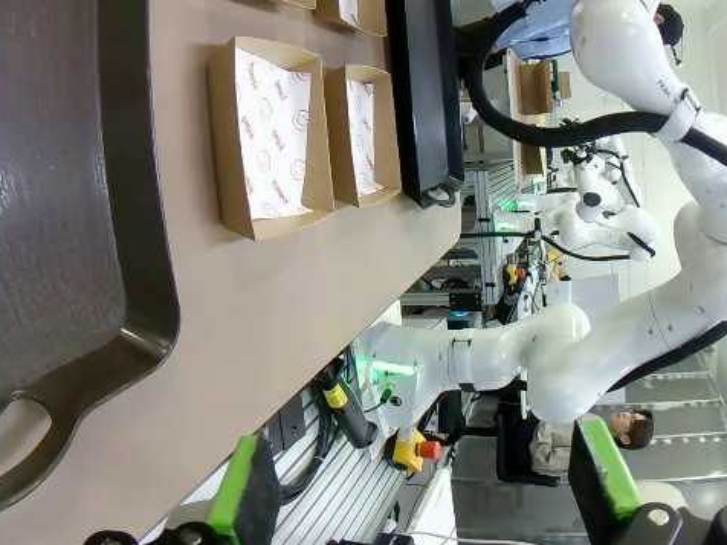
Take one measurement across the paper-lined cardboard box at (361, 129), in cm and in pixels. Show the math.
Real size ≈ 16.0 cm
Edges: (356, 64), (369, 205)
Size in pixels = √((369 − 356)² + (205 − 64)²) = 142 px
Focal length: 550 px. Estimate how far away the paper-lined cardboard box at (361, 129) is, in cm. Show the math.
Depth = focal length × real size / size in pixels = 550 × 16.0 / 142 = 62.0 cm
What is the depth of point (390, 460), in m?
1.07
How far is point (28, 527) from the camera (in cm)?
19.5
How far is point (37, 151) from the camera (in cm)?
22.2
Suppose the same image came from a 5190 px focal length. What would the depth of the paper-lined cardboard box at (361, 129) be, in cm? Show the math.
Depth = focal length × real size / size in pixels = 5190 × 16.0 / 142 = 584.8 cm
